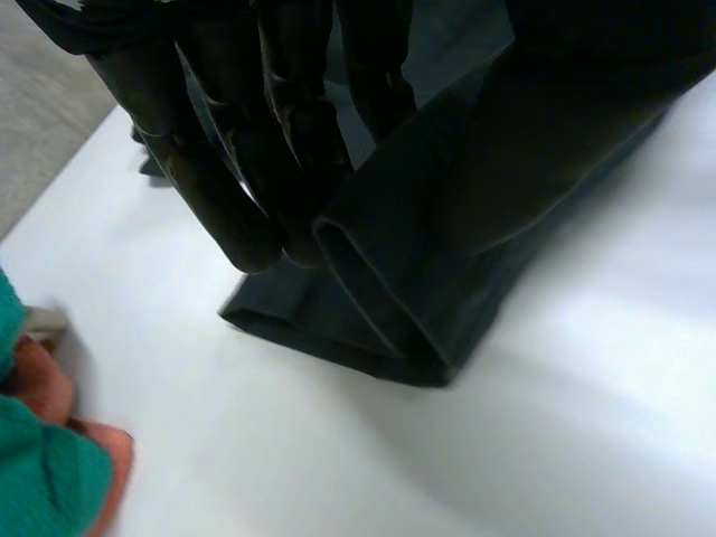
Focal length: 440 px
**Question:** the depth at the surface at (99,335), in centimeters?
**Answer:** From the viewpoint of this photo, the surface at (99,335) is 36.6 centimeters away.

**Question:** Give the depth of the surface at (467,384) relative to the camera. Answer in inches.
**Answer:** The surface at (467,384) sits 8.1 inches from the camera.

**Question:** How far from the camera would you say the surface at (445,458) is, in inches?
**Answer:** The surface at (445,458) lies at roughly 7.6 inches from the camera.

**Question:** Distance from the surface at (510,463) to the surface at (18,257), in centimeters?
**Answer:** Going straight from the surface at (18,257) to the surface at (510,463) covers 61.1 centimeters.

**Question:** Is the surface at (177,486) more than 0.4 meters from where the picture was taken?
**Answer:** no

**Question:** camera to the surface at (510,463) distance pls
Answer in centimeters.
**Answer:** From the lens, the surface at (510,463) is about 18.2 centimeters away.

